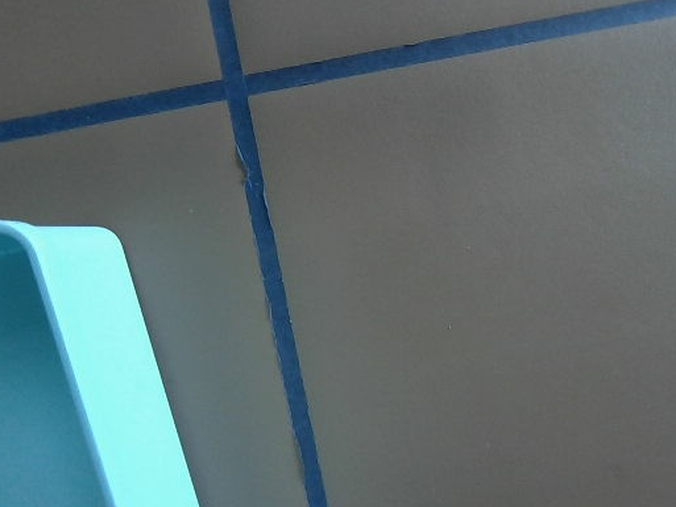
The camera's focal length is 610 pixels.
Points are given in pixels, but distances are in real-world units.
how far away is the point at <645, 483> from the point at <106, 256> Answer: 0.300 m or so.
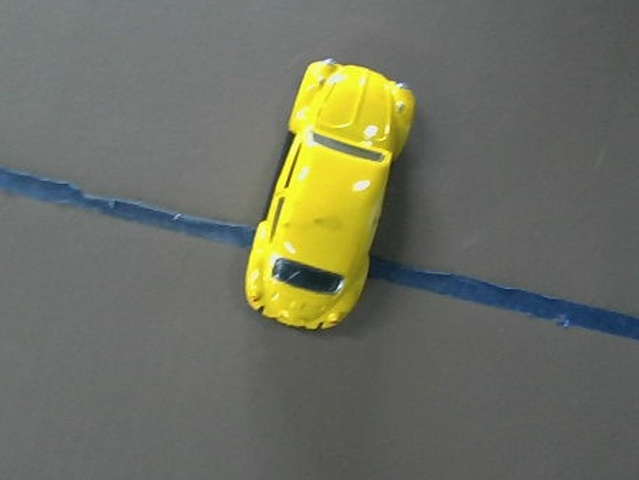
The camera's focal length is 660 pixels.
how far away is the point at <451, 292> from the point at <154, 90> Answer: 0.151 m or so.
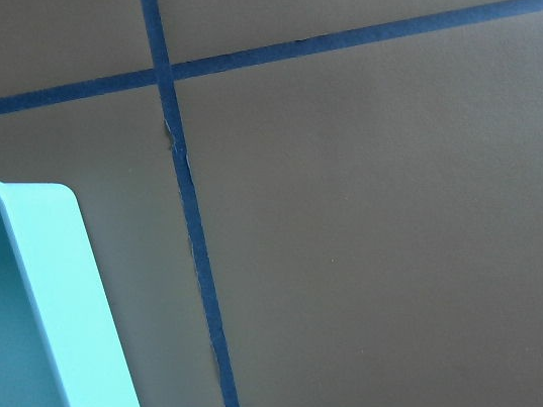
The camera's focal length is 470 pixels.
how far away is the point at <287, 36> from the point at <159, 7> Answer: 0.083 m or so.
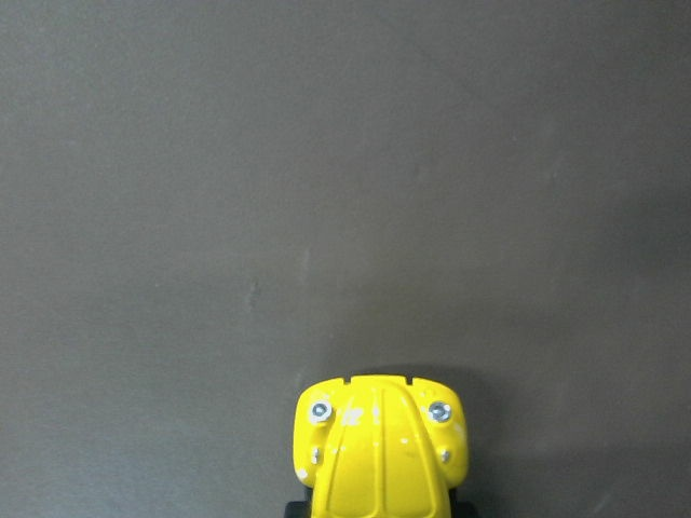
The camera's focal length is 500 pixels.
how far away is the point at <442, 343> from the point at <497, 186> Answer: 0.047 m or so.
